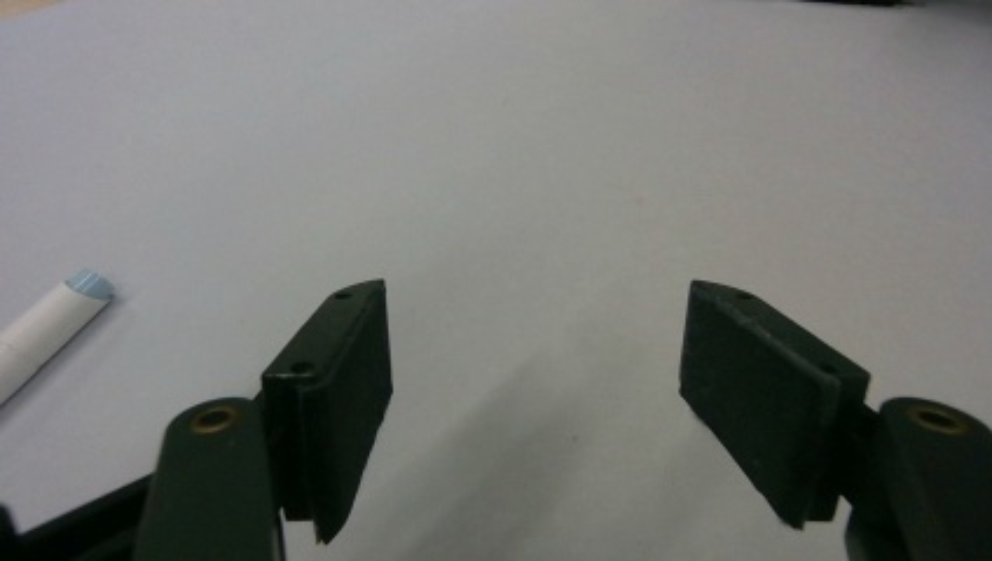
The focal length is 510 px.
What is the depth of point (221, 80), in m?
0.236
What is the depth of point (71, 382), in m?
0.142
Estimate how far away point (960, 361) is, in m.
0.148
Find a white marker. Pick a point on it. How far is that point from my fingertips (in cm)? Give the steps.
Where the fingertips would meet: pixel (539, 314), depth: about 11.4 cm
White marker: pixel (43, 330), depth: about 14.3 cm
Ahead = object depth - fingertip depth = 14.3 - 11.4 = 2.9 cm
Right of the fingertips: about -13.8 cm
Down from the fingertips: about 0.7 cm
Straight-line distance = sqrt(ahead^2 + right^2 + down^2) = sqrt(2.9^2 + (-13.8)^2 + 0.7^2) = 14.1 cm
